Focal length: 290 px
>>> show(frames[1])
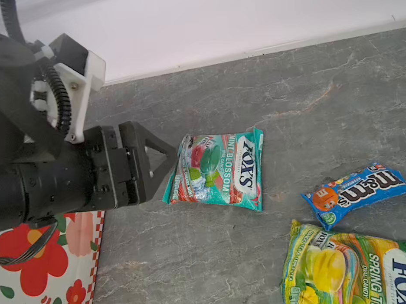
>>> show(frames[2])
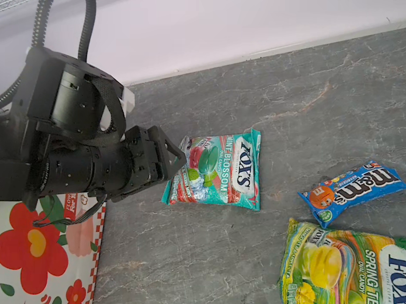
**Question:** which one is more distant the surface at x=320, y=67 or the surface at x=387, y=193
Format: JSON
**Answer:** {"answer": "surface at x=320, y=67"}

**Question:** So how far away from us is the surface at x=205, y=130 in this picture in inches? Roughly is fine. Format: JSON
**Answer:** {"answer_in": 22}

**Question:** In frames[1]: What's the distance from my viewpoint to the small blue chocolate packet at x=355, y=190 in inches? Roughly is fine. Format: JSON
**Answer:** {"answer_in": 15}

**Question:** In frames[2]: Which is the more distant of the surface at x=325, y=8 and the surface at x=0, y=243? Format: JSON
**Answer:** {"answer": "surface at x=325, y=8"}

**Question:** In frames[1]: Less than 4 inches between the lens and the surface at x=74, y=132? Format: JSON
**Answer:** {"answer": false}

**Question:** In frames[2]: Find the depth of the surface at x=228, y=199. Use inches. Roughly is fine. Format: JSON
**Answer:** {"answer_in": 17}

